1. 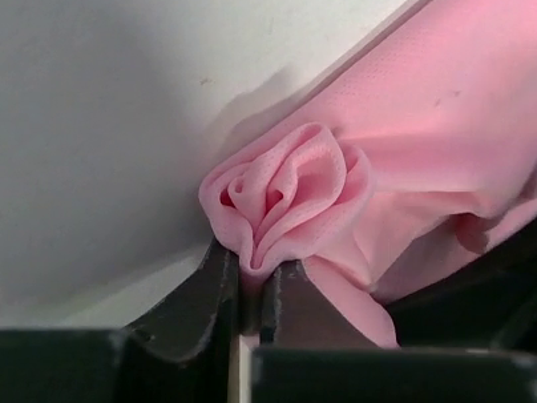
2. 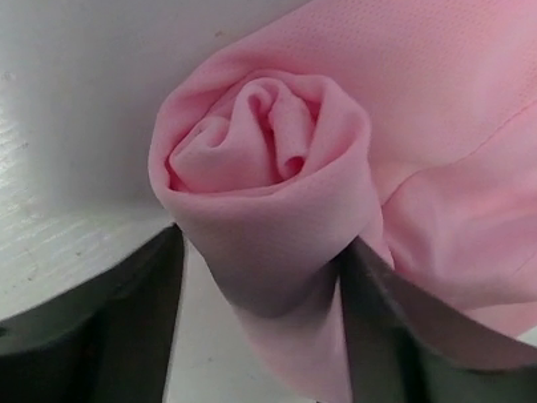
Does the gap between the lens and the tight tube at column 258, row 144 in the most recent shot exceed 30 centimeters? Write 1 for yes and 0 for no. 0
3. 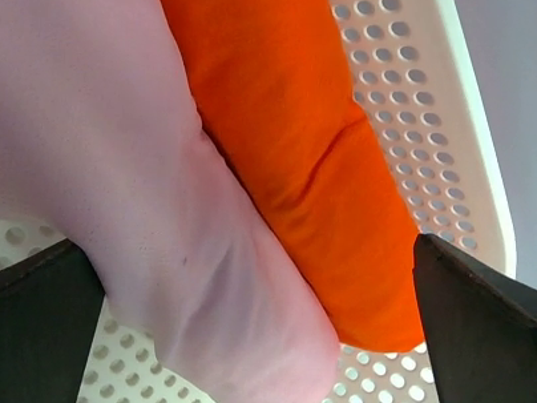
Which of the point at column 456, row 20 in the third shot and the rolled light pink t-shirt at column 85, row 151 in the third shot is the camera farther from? The point at column 456, row 20 in the third shot sits farther back.
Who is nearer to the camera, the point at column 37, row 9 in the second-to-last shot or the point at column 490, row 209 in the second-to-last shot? The point at column 37, row 9 in the second-to-last shot sits closer.
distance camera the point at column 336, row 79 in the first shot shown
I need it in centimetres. The point at column 336, row 79 in the first shot shown sits about 14.8 centimeters away.
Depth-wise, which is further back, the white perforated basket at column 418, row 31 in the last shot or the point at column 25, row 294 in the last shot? The farther one is the white perforated basket at column 418, row 31 in the last shot.
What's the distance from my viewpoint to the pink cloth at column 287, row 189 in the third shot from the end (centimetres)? That's 13.6 centimeters.
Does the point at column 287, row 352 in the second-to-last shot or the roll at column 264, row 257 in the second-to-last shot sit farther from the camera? I'd go with the point at column 287, row 352 in the second-to-last shot.
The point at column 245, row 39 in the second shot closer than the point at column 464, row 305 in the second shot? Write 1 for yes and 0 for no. 1
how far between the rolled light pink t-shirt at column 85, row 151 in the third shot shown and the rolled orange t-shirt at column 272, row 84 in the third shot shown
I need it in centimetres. Straight line: 7.6 centimeters.
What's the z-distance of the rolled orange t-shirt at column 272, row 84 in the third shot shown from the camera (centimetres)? 18.3 centimeters.
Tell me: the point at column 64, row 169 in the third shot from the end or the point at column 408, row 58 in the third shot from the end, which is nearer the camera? The point at column 64, row 169 in the third shot from the end is the nearer one.
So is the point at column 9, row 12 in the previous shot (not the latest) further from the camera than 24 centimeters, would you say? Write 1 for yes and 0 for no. 0
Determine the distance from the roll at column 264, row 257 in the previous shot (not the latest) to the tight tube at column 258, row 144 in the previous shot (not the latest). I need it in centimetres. Best guess: 2.9 centimeters.
